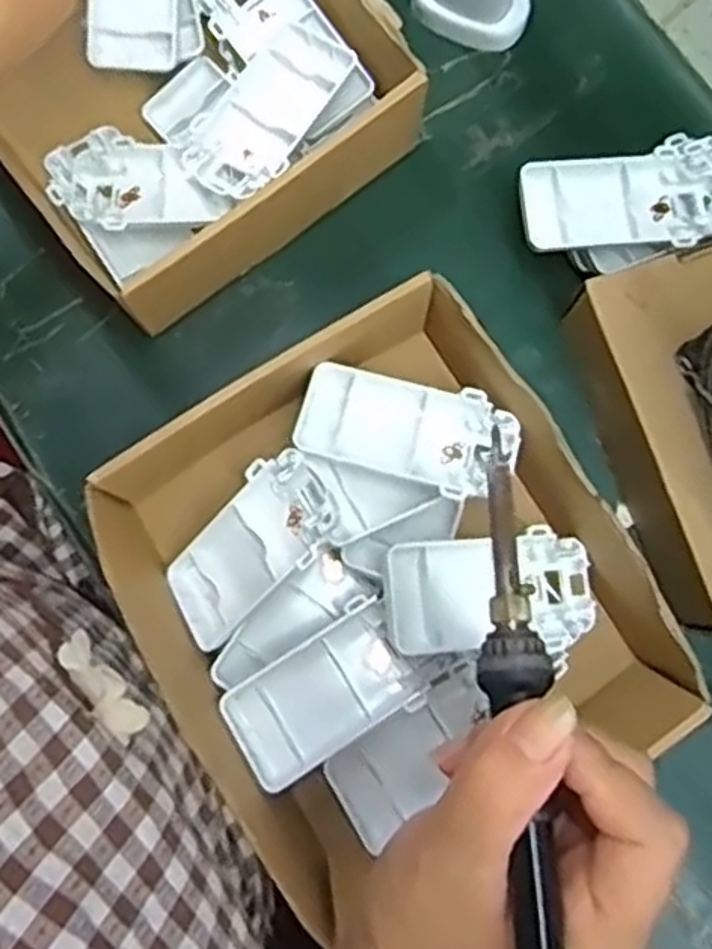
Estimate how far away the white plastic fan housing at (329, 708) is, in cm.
39.1
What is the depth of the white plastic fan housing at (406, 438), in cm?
39.5
